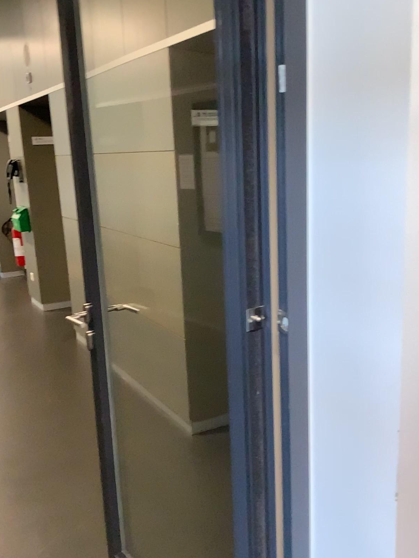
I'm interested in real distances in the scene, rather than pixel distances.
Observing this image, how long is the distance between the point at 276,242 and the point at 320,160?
0.19 m

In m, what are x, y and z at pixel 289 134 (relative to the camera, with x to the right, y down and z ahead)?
(0.16, -0.29, 1.11)

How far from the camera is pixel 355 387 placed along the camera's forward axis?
1111 millimetres

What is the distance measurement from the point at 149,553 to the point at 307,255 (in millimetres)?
1673

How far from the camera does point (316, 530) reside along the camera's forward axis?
130 cm

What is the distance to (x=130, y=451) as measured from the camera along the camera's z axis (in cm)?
307

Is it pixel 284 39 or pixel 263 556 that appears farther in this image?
pixel 263 556

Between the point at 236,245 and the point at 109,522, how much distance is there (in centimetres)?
157

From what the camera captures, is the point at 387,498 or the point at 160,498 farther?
the point at 160,498

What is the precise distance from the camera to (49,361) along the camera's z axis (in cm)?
442

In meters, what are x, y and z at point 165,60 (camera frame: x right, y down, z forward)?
(-0.23, -1.15, 2.93)

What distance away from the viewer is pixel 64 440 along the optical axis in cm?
322

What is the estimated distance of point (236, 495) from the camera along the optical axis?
54.1 inches

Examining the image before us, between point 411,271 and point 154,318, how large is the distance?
2653 mm

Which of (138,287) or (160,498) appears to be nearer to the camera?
(160,498)

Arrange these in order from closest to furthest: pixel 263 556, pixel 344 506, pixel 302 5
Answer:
pixel 302 5 < pixel 344 506 < pixel 263 556

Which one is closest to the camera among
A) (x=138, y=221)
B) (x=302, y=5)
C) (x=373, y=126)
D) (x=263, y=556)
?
(x=373, y=126)

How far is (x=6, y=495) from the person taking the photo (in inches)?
107

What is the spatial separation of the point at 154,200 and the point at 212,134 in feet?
2.07

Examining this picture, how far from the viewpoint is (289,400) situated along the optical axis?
4.07 feet

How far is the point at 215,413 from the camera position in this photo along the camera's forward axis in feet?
10.7

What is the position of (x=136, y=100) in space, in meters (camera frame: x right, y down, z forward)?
(-0.41, -1.00, 3.13)

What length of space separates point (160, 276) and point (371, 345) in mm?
2378
